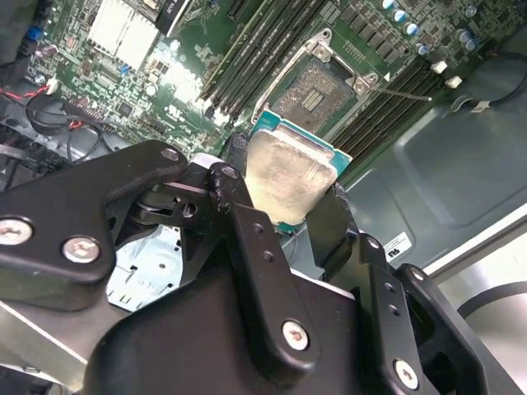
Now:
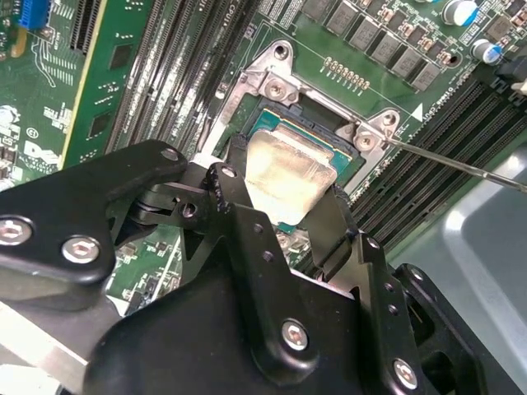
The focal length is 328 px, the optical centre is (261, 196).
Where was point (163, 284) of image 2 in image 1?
hidden
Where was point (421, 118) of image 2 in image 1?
[388, 80]
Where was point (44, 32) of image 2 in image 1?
[211, 5]
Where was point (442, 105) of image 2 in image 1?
[399, 74]
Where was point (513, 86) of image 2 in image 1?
[431, 67]
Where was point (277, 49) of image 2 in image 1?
[324, 33]
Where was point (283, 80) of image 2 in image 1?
[325, 48]
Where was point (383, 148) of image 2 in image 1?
[368, 92]
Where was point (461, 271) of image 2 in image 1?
[400, 165]
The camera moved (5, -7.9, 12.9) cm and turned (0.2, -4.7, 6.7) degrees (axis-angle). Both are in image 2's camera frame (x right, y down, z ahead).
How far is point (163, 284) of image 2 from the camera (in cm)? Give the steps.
In image 1: hidden, so can't triangulate
Depth: about 21.0 cm
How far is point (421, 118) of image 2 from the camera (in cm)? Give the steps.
In image 1: (388, 80)
Lens distortion: small
Corrected for the turn = (388, 80) rotated by (-0.2, 4.7, -6.7) degrees = (405, 61)
Shift in y = 61 - 118 = -57 px
Pixels from centre = 61 - 196 = -135 px
Depth = (focal length * move down - pixels from centre * move ahead) / shift = (328 * (-7.9) - (-135) * 12.9) / (-57) = (-2591.2 - (-1741.5)) / (-57) = -849.7 / (-57) = 14.9 cm
